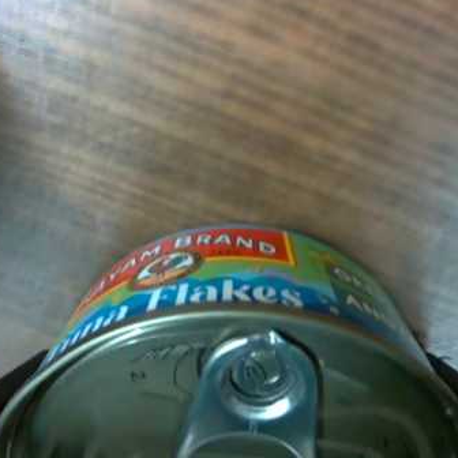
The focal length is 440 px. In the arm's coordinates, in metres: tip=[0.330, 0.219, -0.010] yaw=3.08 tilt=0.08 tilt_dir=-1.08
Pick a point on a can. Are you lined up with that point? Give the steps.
Can: at (237, 350)
Spot straight below the gripper: (238, 363)
Error right in the picture ≈ 0.002 m
Error up in the picture ≈ 0.024 m
Picture right, in the arm's axes = (cos(yaw), sin(yaw)) = (cos(3.08), sin(3.08)) = (-0.998, 0.062)
Picture up, in the arm's axes = (-sin(yaw), cos(yaw)) = (-0.062, -0.998)
Move = error right * picture right + error up * picture up = 0.002 * (-0.998, 0.062) + 0.024 * (-0.062, -0.998) = (-0.003, -0.024) m
Target = tip + move = (0.330, 0.219) + (-0.003, -0.024) = (0.327, 0.195) m
Length of the move = sqrt((-0.003)^2 + (-0.024)^2) = 0.024 m
Lined up (within 0.02 m)? 0.024 >= 0.02, so no
